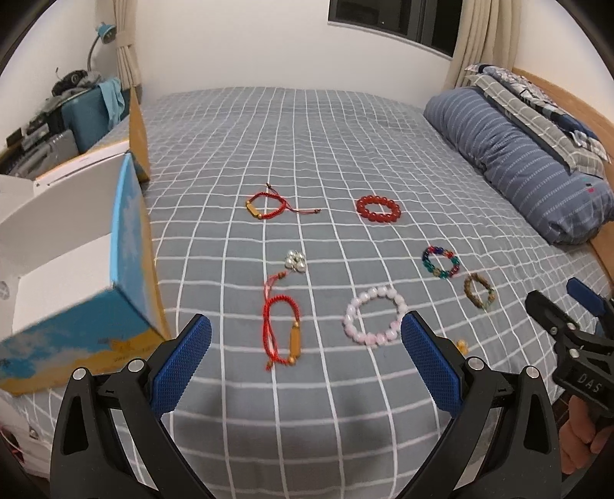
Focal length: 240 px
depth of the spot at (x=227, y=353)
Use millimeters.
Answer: Its depth is about 201 millimeters.
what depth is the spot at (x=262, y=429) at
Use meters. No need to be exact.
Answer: The camera is 0.15 meters from the spot at (x=262, y=429).
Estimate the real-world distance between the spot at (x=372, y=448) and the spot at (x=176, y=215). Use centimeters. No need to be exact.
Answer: Around 39 centimeters, point to point.
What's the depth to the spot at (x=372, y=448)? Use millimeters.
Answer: I'd estimate 144 millimeters.
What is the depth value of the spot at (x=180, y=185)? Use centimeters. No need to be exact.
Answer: It's about 39 centimeters away.
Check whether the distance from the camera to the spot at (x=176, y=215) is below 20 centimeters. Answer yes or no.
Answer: no
